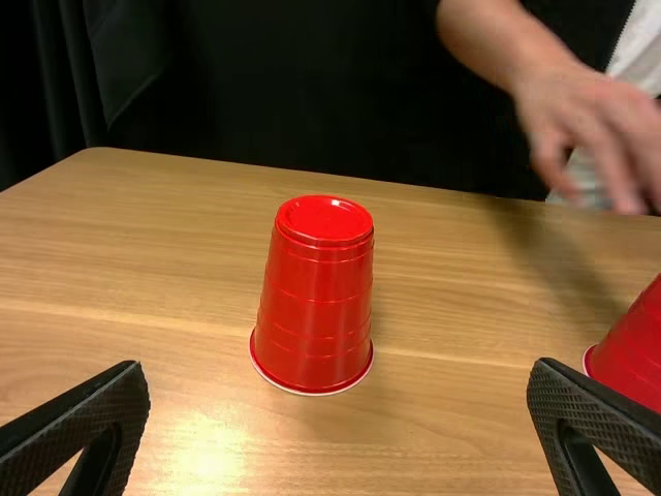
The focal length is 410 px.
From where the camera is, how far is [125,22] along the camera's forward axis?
58.3 centimetres

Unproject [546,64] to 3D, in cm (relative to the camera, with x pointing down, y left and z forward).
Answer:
(-16.4, -19.3, 36.2)

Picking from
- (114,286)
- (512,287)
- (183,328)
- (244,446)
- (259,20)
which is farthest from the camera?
(259,20)

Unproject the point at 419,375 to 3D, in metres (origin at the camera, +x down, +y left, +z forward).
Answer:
(0.096, -0.063, 0.298)

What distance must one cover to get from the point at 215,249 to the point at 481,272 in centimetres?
27.9

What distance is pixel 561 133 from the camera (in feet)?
1.06

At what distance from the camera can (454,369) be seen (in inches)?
12.08

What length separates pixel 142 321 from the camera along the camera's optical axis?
31.2cm

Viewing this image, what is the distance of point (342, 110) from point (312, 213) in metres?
0.41

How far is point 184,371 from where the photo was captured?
0.28m

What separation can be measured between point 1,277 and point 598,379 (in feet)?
1.58

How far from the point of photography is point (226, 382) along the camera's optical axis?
0.27 metres

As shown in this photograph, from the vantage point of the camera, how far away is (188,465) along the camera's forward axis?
0.22 metres

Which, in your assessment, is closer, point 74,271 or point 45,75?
point 74,271

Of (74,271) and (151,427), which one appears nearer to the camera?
(151,427)

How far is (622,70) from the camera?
548 mm

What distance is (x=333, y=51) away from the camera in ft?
1.92

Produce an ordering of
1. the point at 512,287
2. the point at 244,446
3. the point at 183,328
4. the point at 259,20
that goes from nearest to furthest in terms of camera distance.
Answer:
1. the point at 244,446
2. the point at 183,328
3. the point at 512,287
4. the point at 259,20

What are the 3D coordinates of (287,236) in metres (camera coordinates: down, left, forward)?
(-0.006, 0.028, 0.243)

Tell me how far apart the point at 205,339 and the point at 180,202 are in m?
0.24

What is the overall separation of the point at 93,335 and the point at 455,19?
0.50m

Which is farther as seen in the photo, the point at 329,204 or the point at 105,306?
the point at 105,306

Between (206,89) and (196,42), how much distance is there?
2.58 inches
